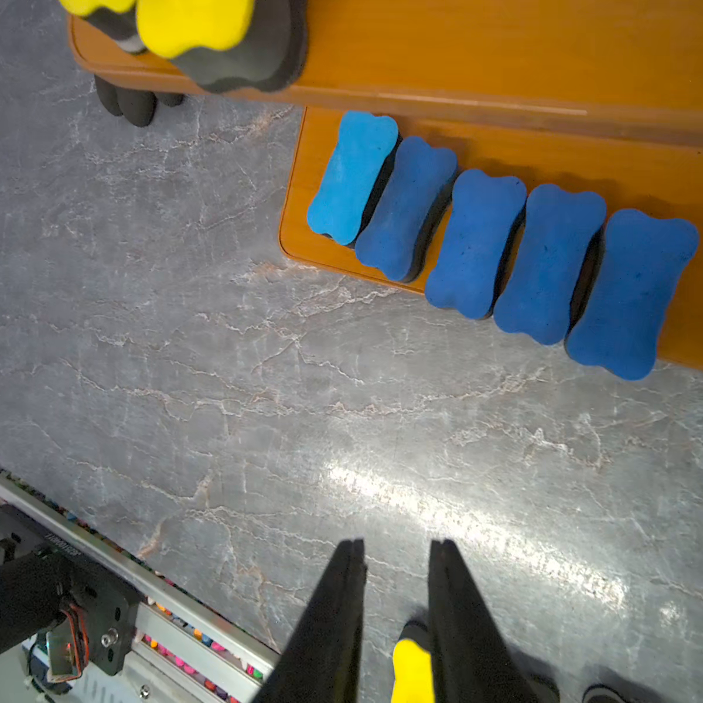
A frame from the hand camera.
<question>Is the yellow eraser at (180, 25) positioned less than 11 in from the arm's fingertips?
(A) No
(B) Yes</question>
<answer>B</answer>
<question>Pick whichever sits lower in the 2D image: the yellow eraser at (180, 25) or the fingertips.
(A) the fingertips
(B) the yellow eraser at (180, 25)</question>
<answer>A</answer>
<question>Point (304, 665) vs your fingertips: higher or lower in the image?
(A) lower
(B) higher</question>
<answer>A</answer>
